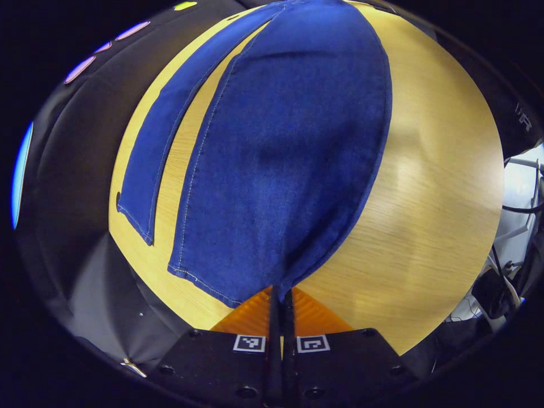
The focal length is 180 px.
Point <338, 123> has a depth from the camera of 12.6 centimetres.
